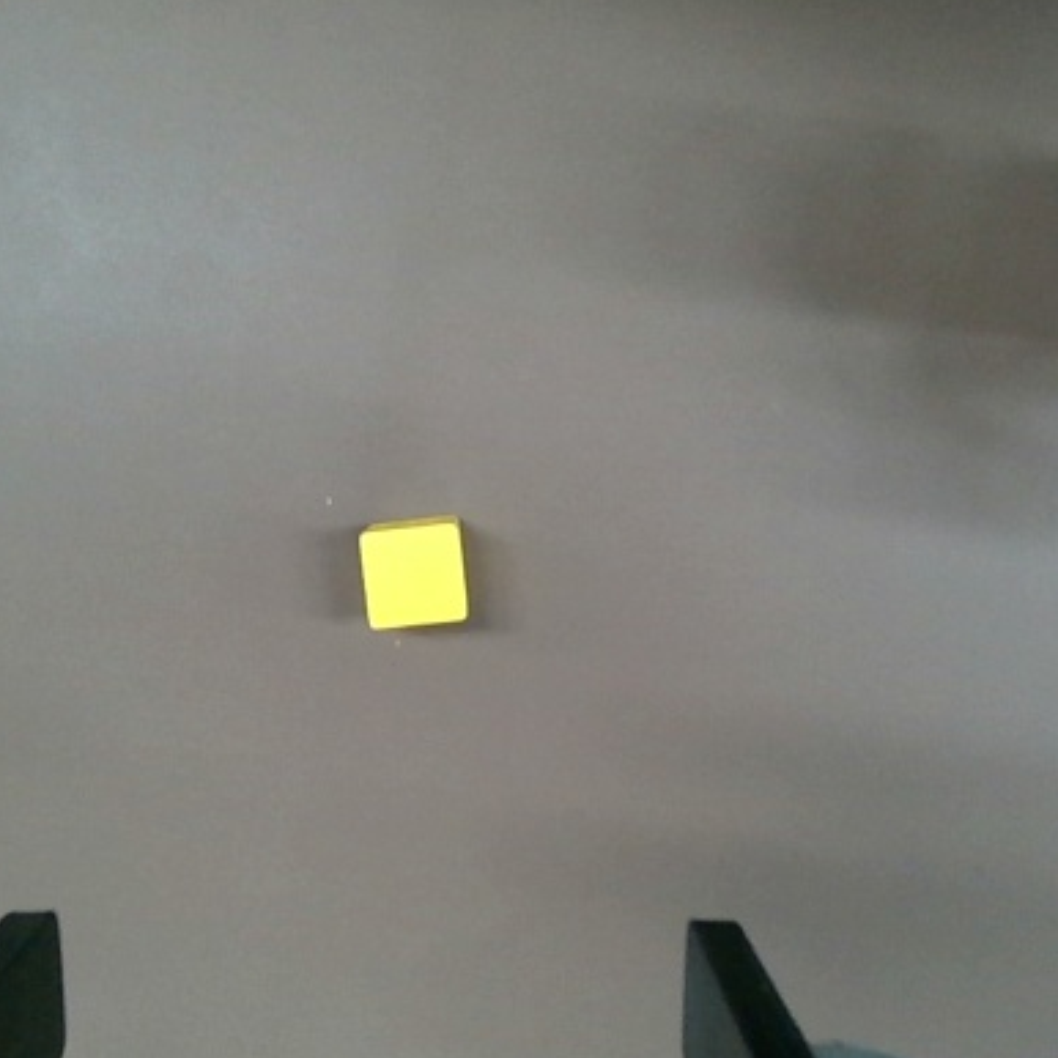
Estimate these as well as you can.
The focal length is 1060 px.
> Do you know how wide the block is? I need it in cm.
5.0 centimeters
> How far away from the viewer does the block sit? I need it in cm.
52.4 centimeters
